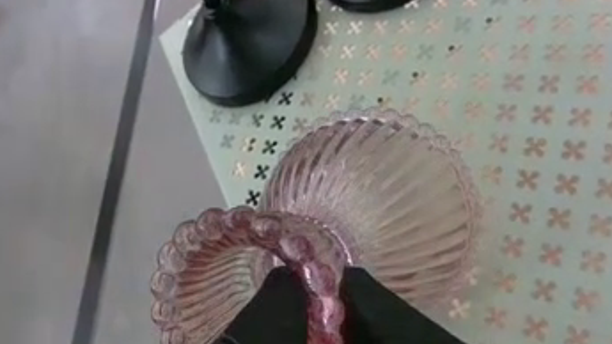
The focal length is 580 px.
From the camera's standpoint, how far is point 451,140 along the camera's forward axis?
0.204 meters

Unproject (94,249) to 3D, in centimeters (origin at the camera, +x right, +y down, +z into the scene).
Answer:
(-63.3, 23.1, 167.3)

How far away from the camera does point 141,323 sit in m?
1.495

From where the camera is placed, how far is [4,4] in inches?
95.78

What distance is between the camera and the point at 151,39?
1.875 meters

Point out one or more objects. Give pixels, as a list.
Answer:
- pinkish glass cup (362, 204)

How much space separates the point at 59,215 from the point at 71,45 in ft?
2.213

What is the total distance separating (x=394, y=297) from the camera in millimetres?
91

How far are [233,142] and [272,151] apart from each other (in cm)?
2.1

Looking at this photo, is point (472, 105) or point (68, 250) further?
point (68, 250)

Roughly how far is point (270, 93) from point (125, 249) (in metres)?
1.471

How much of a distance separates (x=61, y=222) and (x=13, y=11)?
1121 millimetres

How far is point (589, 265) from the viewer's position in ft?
0.573

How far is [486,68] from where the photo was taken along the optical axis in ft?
0.686

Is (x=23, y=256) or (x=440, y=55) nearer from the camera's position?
(x=440, y=55)

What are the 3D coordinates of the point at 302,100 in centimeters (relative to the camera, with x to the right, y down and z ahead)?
(-0.2, -3.0, 24.7)

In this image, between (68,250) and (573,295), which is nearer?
(573,295)

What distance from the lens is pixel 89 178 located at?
5.883 feet
